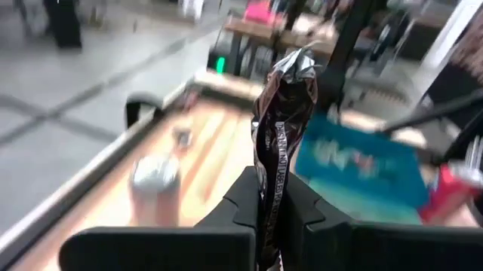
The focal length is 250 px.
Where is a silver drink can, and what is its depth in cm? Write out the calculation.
Pixel: (155, 184)
Endpoints: (130, 191), (179, 191)
Apparent span = 179 - 130 = 49 px
Actual span ≈ 5.7 cm
Depth = focal length * actual span / apparent span = 250 * 5.7 / 49 = 29.1 cm
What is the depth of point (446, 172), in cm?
45.4
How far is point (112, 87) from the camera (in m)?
2.335
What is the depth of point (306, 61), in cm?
7.7
